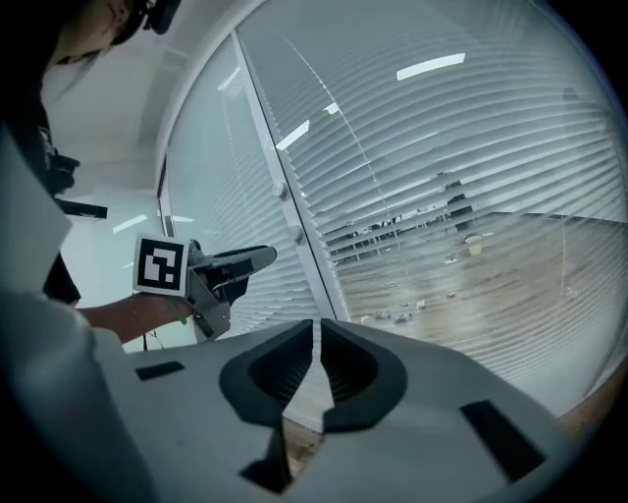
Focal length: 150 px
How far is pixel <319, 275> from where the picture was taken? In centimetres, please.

29.5 centimetres.

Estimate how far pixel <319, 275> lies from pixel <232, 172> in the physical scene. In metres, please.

0.430 metres.

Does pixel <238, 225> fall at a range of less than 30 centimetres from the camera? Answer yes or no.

No.

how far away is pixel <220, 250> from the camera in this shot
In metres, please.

0.537 metres.

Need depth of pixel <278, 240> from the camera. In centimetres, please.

37.3 centimetres.

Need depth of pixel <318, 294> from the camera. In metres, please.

0.304 metres.

